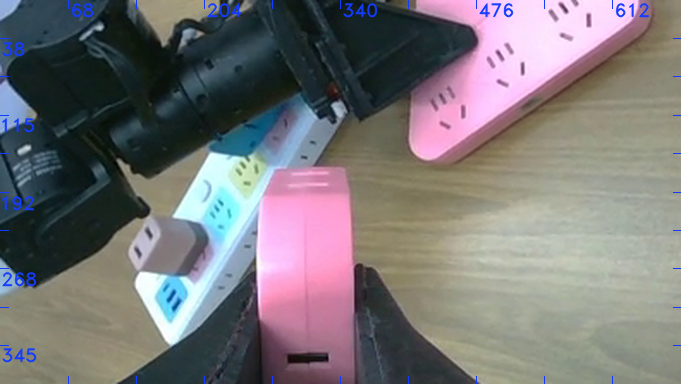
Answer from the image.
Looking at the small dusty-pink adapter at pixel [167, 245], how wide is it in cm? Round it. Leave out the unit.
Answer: 5
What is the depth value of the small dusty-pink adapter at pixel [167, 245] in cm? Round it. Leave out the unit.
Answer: 50
